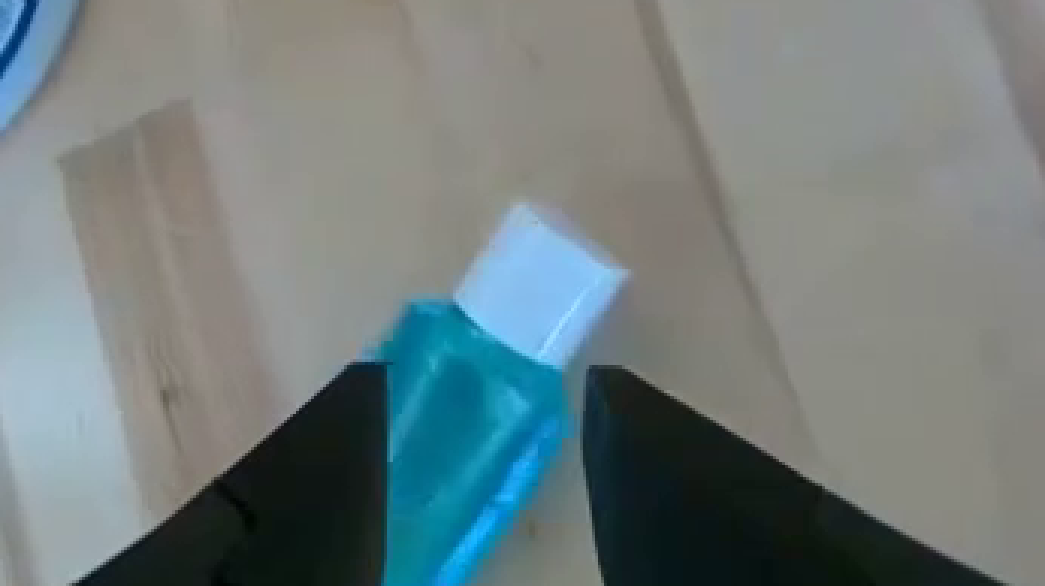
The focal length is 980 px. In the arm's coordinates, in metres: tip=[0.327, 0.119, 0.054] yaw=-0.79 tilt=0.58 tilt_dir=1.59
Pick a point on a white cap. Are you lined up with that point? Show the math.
White cap: pixel (545, 279)
Going straight down, the gripper lands at: (617, 354)
Error right in the image ≈ -0.005 m
Error up in the image ≈ 0.013 m
Image right, in the arm's axes = (cos(yaw), sin(yaw)) = (cos(-0.79), sin(-0.79)) = (0.704, -0.710)
Image up, in the arm's axes = (-sin(yaw), cos(yaw)) = (0.710, 0.704)
Move = error right · image right + error up · image up = -0.005 · (0.704, -0.710) + 0.013 · (0.710, 0.704) = (0.006, 0.013) m
Target = tip + move = (0.327, 0.119) + (0.006, 0.013) = (0.333, 0.132) m
Length of the move = √(0.006² + 0.013²) = 0.014 m
Lined up (within 0.02 m)? 0.014 < 0.02, so yes
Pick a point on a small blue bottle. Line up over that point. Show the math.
Small blue bottle: pixel (475, 351)
Going straight down, the gripper lands at: (617, 354)
Error right in the image ≈ -0.016 m
Error up in the image ≈ 0.003 m
Image right, in the arm's axes = (cos(yaw), sin(yaw)) = (cos(-0.79), sin(-0.79)) = (0.704, -0.710)
Image up, in the arm's axes = (-sin(yaw), cos(yaw)) = (0.710, 0.704)
Move = error right · image right + error up · image up = -0.016 · (0.704, -0.710) + 0.003 · (0.710, 0.704) = (-0.009, 0.013) m
Target = tip + move = (0.327, 0.119) + (-0.009, 0.013) = (0.318, 0.132) m
Length of the move = √((-0.009)² + 0.013²) = 0.016 m
Lined up to begin with (within 0.02 m)? 0.016 < 0.02, so yes
